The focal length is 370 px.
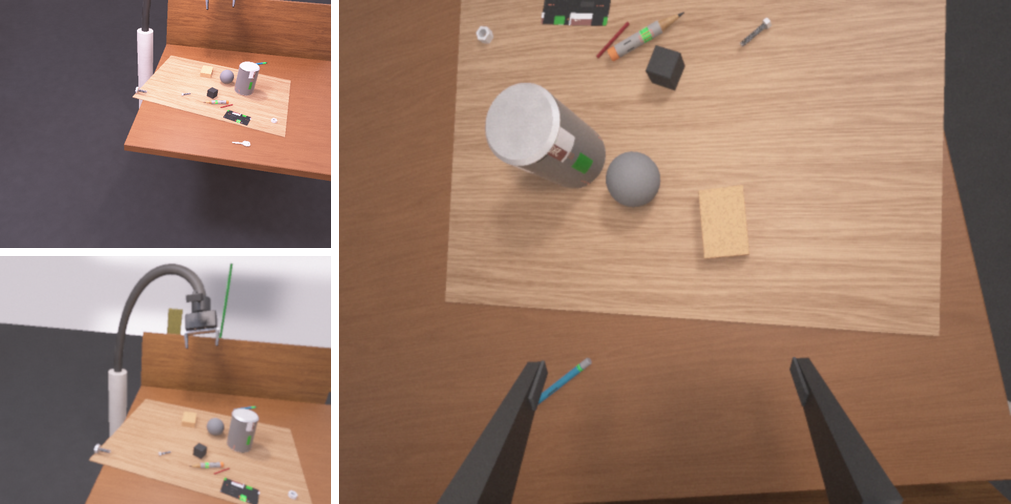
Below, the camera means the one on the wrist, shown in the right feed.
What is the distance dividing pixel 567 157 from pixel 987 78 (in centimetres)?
104.8

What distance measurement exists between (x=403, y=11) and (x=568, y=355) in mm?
503

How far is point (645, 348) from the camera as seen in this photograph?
410 mm

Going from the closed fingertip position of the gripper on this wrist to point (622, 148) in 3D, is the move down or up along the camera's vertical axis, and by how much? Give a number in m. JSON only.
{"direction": "up", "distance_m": 0.162}

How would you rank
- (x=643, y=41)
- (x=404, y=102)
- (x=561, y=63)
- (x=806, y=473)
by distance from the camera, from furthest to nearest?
1. (x=404, y=102)
2. (x=561, y=63)
3. (x=643, y=41)
4. (x=806, y=473)

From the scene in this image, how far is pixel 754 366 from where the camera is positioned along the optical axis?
385 millimetres

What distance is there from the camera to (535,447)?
1.424ft

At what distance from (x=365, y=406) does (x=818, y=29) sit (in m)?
0.71

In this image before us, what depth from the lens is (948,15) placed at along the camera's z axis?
904 mm

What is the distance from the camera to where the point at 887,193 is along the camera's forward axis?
0.36m

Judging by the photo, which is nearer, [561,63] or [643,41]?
[643,41]

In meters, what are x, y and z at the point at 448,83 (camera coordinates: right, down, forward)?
(-0.290, -0.216, 0.476)

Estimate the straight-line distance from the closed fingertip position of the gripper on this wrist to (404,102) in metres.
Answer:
0.55

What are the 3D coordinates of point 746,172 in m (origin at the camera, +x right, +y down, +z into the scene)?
(0.076, -0.083, 0.391)

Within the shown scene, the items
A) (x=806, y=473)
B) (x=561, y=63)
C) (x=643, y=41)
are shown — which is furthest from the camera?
(x=561, y=63)

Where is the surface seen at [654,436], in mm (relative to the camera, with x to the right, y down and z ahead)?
(-22, 201, 405)

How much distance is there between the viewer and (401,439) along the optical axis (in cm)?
47.3

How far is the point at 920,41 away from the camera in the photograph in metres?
0.36

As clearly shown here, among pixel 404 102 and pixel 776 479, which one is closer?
pixel 776 479

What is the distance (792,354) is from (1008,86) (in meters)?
0.96

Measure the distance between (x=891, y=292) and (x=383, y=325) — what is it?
1.982 feet

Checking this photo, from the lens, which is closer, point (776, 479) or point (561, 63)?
point (776, 479)

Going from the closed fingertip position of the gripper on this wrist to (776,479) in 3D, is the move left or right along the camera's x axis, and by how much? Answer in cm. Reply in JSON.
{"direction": "right", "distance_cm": 10.5}

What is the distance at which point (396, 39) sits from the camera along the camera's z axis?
19.52 inches

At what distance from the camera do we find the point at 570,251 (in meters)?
0.43

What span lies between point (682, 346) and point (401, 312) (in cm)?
37.0

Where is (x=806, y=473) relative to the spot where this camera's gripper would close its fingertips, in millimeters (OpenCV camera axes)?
(133, 177, 224)
